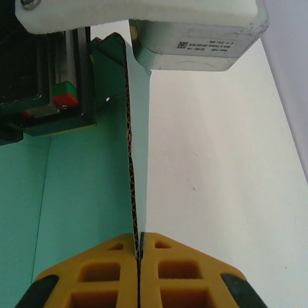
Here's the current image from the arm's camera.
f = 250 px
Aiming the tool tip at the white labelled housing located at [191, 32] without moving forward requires 1.2 cm to the right and 7.3 cm up.
